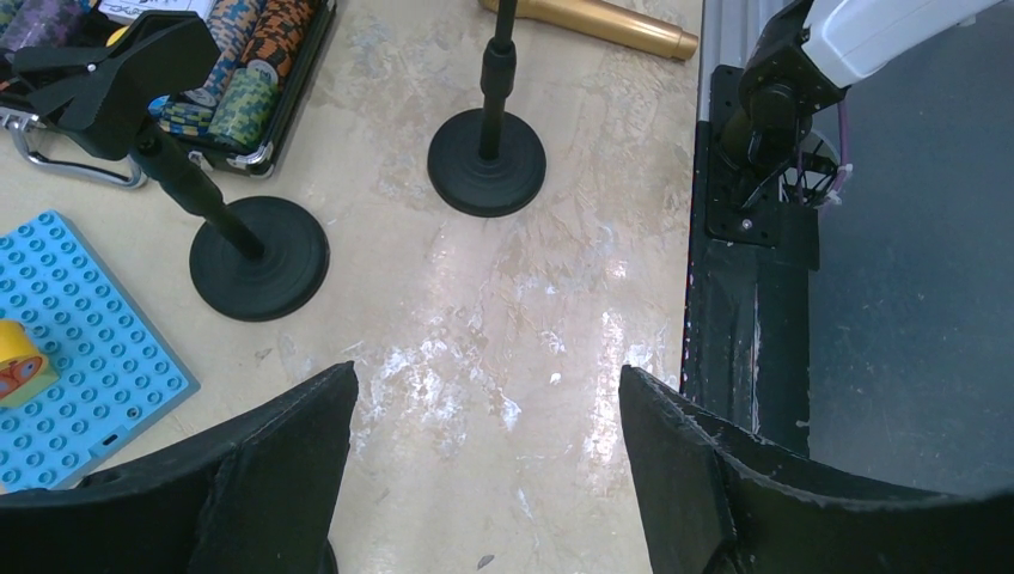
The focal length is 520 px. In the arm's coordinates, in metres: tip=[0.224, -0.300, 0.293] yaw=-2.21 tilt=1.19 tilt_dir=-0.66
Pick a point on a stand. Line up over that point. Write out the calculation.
Stand: pixel (487, 154)
Where the gripper would land: (478, 440)
Offset right in the image ≈ 0.000 m
Offset up in the image ≈ 0.243 m
Image right, in the arm's axes = (cos(yaw), sin(yaw)) = (cos(-2.21), sin(-2.21)) = (-0.597, -0.803)
Image up, in the arm's axes = (-sin(yaw), cos(yaw)) = (0.803, -0.597)
Move = offset right × image right + offset up × image up = 0.000 × (-0.597, -0.803) + 0.243 × (0.803, -0.597) = (0.195, -0.145) m
Target = tip + move = (0.224, -0.300) + (0.195, -0.145) = (0.419, -0.445) m
Length of the move = √(0.195² + (-0.145)²) = 0.243 m
Lined up to begin with (within 0.02 m)? 0.243 ≥ 0.02, so no
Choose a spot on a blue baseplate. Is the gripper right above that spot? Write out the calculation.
Blue baseplate: pixel (124, 383)
Where the gripper would land: (478, 440)
Offset right in the image ≈ -0.264 m
Offset up in the image ≈ 0.035 m
Image right, in the arm's axes = (cos(yaw), sin(yaw)) = (cos(-2.21), sin(-2.21)) = (-0.597, -0.803)
Image up, in the arm's axes = (-sin(yaw), cos(yaw)) = (0.803, -0.597)
Move = offset right × image right + offset up × image up = -0.264 × (-0.597, -0.803) + 0.035 × (0.803, -0.597) = (0.186, 0.191) m
Target = tip + move = (0.224, -0.300) + (0.186, 0.191) = (0.410, -0.109) m
Length of the move = √(0.186² + 0.191²) = 0.267 m
Lined up (within 0.02 m)? 0.267 ≥ 0.02, so no
